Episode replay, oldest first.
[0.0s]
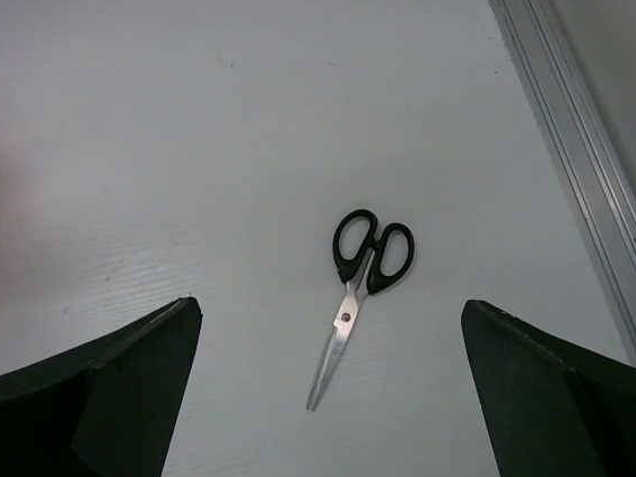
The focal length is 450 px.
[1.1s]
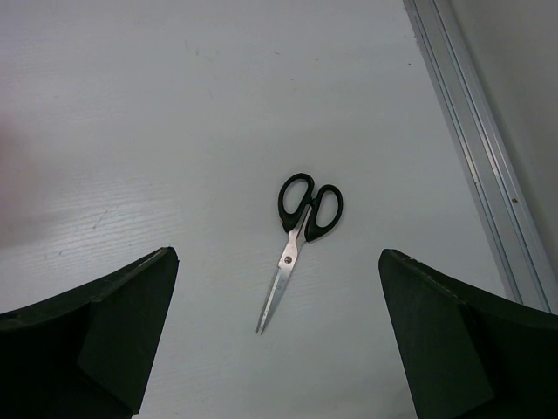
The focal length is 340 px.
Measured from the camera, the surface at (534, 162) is 43 cm away.
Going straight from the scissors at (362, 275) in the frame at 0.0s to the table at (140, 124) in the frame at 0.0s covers 22 cm.
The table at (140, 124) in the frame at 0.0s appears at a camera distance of 38 cm.
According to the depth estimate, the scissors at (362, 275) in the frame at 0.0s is 35 cm from the camera.
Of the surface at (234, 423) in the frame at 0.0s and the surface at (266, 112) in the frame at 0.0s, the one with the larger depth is the surface at (266, 112) in the frame at 0.0s.
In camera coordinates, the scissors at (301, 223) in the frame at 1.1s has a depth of 34 cm.
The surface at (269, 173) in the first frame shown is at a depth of 37 cm.
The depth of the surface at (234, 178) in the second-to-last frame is 37 cm.
